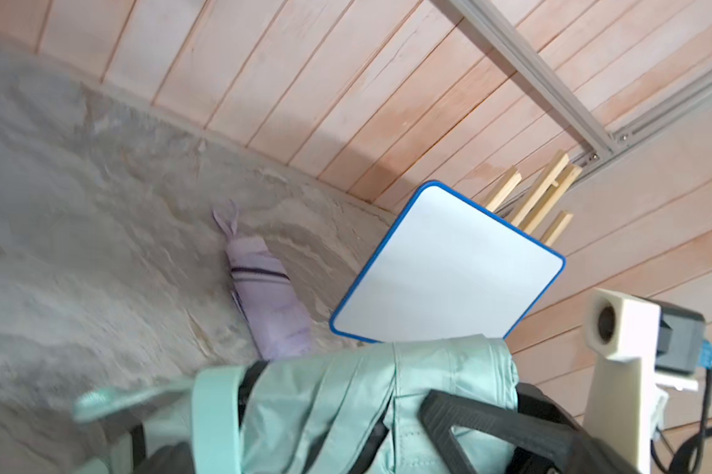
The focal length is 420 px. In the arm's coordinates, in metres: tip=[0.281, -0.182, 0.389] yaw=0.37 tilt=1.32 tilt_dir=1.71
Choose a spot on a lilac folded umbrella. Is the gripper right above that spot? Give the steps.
Lilac folded umbrella: pixel (267, 300)
Where the gripper would land: below the image
Offset right in the image ~ 0.117 m
Offset up in the image ~ 0.256 m
Image right, in the arm's axes = (cos(yaw), sin(yaw)) = (cos(0.37), sin(0.37)) = (0.932, 0.362)
Image up, in the arm's axes = (-sin(yaw), cos(yaw)) = (-0.362, 0.932)
Move = offset right * image right + offset up * image up = 0.117 * (0.932, 0.362) + 0.256 * (-0.362, 0.932) = (0.016, 0.281) m
New position = tip + move = (0.281, -0.182) + (0.016, 0.281) = (0.297, 0.099) m
Length of the move = sqrt(0.016**2 + 0.281**2) = 0.281 m
Lined up (within 0.02 m)? 0.281 >= 0.02, so no
